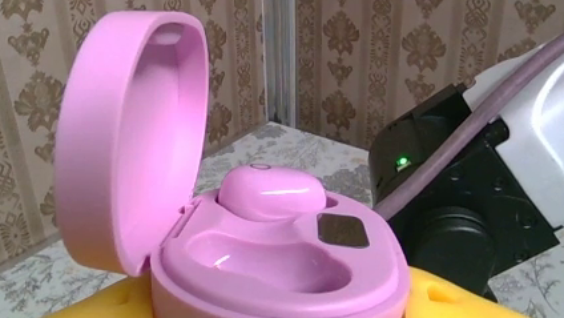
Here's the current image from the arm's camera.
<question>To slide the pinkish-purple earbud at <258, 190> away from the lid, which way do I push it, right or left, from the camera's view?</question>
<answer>Right.</answer>
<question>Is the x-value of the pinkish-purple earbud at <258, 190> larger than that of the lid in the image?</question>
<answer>Yes.</answer>
